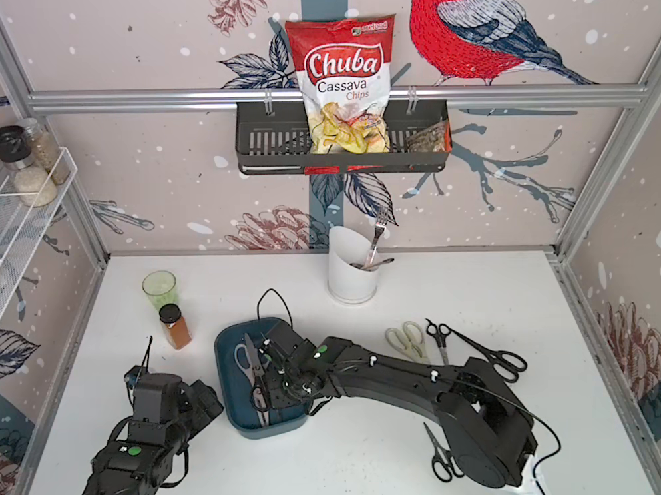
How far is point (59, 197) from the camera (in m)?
0.89
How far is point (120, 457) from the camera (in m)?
0.60
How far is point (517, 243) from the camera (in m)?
1.27
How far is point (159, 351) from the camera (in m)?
1.05
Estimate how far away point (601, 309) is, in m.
1.13
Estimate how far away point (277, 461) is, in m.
0.90
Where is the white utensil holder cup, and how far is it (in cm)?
(352, 278), 106.0 cm
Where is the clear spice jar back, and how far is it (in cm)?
(43, 150), 86.0 cm
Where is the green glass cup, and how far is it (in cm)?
(160, 286), 111.5 cm
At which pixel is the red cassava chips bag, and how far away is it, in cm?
(344, 82), 83.5 cm
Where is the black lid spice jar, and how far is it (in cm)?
(13, 145), 78.8 cm
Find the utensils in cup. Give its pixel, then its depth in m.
(380, 215), 1.218 m
